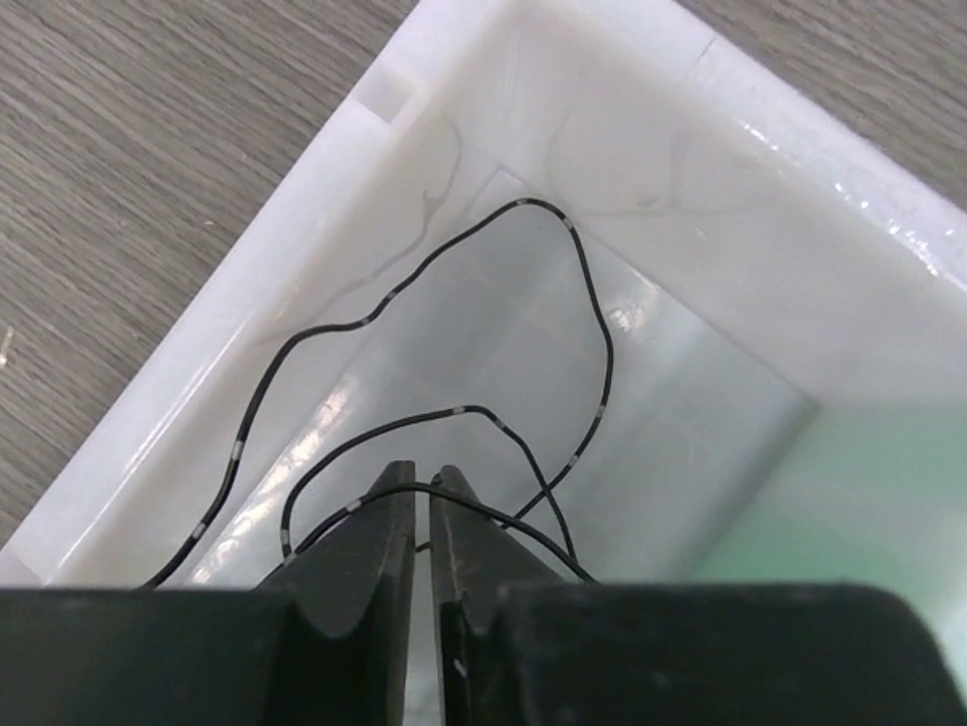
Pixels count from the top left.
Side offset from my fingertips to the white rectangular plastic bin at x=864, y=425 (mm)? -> 96 millimetres right
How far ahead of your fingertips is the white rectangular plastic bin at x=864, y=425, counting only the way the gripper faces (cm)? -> approximately 0.8 centimetres
